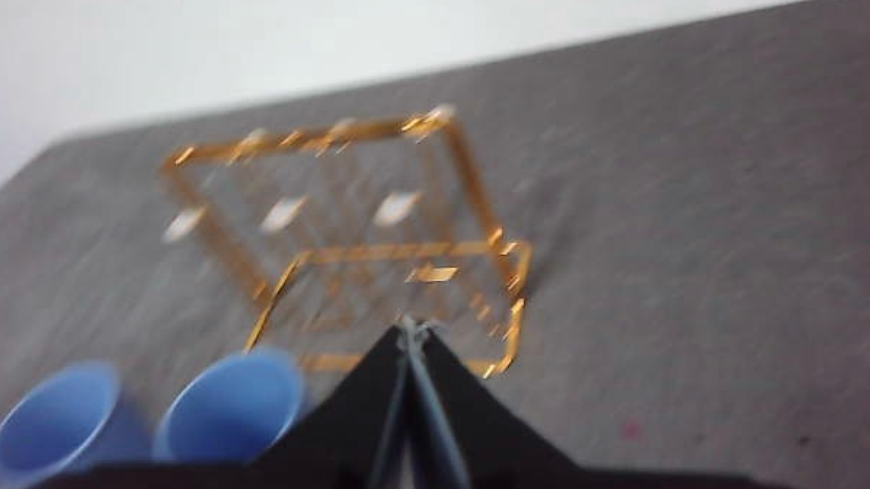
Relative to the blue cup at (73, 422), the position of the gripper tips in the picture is higher.
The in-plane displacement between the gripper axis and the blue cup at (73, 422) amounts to 22.8 cm left and 21.7 cm down.
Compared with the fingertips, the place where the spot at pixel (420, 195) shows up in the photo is higher.
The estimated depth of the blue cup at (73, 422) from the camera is 44.0 cm.
